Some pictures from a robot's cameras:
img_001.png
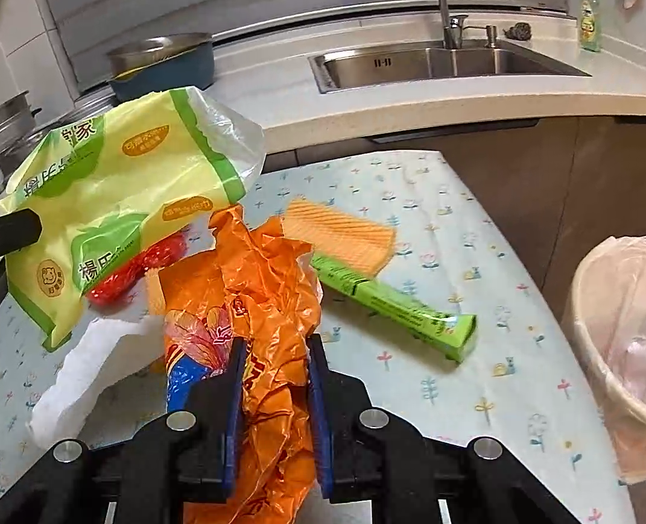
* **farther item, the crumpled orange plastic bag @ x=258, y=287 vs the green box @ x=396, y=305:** the green box
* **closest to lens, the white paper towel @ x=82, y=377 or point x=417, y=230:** the white paper towel @ x=82, y=377
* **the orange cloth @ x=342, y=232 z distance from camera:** 36 cm
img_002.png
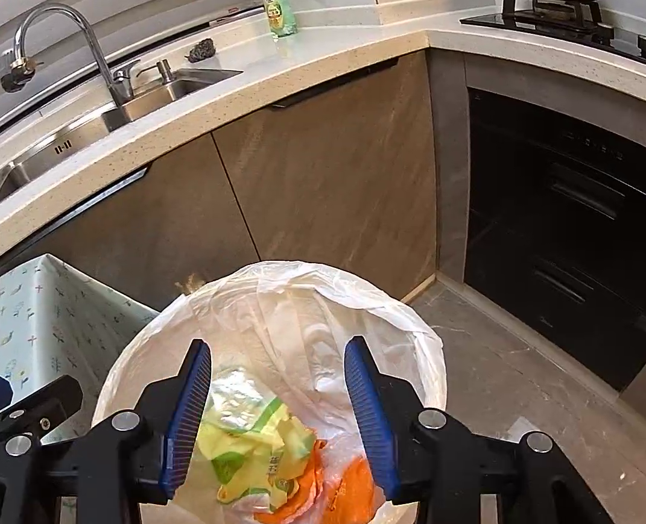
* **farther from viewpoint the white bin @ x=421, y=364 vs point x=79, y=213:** point x=79, y=213
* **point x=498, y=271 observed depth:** 92 cm
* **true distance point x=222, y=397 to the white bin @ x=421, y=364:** 19 cm
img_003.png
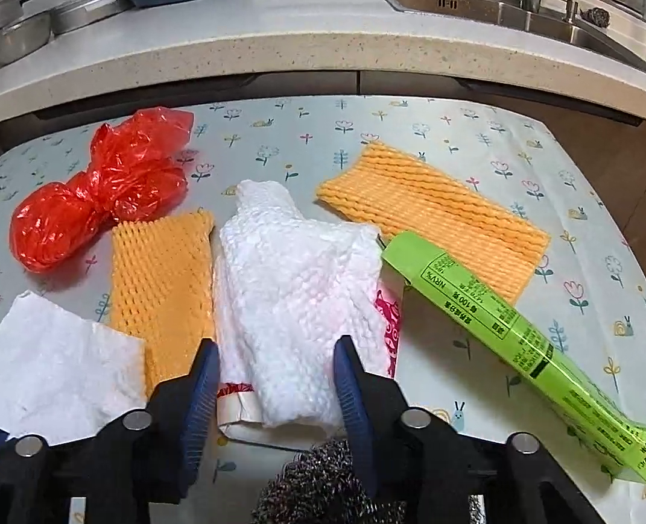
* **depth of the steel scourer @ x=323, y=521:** 9 cm
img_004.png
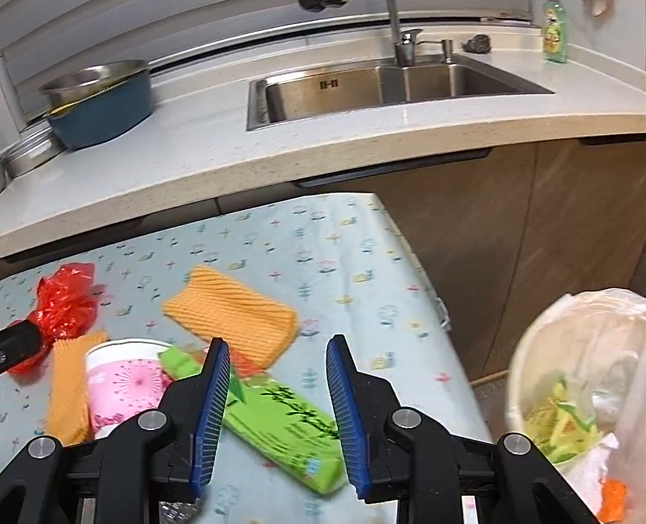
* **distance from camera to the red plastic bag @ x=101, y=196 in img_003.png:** 21 cm
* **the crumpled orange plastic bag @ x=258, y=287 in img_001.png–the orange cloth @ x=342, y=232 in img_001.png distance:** 23 cm
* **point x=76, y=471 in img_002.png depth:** 6 cm
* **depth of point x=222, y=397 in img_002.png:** 32 cm
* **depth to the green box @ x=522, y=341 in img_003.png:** 12 cm
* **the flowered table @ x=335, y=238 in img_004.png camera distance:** 41 cm
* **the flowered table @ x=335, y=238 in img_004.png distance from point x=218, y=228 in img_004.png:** 16 cm
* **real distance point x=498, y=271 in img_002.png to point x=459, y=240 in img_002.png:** 14 cm
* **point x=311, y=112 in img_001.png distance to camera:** 51 cm
